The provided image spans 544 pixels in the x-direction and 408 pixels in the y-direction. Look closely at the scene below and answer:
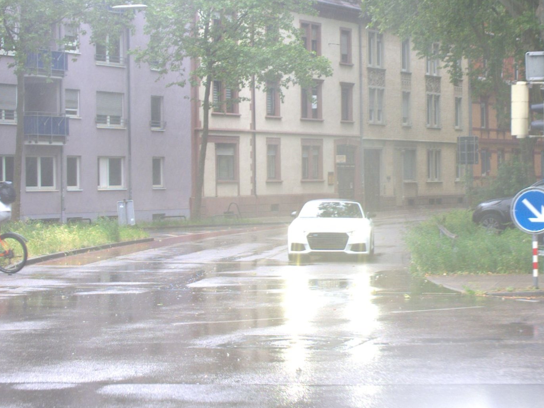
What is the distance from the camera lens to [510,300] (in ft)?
62.4

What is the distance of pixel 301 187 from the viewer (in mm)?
72105

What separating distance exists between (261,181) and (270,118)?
11.1ft

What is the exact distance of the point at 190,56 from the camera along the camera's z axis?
56560 millimetres

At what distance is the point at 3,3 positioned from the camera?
4328 centimetres

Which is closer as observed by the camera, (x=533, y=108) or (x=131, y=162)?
(x=533, y=108)

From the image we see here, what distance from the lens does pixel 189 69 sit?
5606cm

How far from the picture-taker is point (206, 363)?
1153 cm

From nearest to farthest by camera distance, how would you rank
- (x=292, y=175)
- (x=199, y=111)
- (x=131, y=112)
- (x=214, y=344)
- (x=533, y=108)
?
1. (x=214, y=344)
2. (x=533, y=108)
3. (x=131, y=112)
4. (x=199, y=111)
5. (x=292, y=175)

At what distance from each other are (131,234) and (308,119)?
35699 millimetres

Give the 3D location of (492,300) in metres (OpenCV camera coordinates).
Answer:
(3.17, 1.38, 19.49)

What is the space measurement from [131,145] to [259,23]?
7.82m

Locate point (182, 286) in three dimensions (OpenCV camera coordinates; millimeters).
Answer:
(-4182, 3834, 63795)

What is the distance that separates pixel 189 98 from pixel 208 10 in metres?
8.62

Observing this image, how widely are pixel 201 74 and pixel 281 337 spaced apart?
51332 millimetres

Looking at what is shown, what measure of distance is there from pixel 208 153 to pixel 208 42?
8.32 meters

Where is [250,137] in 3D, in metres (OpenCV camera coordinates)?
(-1.10, -3.32, 67.87)

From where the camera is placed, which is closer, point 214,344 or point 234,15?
point 214,344

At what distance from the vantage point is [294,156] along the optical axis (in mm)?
71660

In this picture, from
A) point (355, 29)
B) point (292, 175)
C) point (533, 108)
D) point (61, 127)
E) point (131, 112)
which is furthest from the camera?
point (355, 29)

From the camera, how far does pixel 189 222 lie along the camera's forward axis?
5746 cm

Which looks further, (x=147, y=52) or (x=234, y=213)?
(x=234, y=213)

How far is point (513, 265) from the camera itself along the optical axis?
24.0m
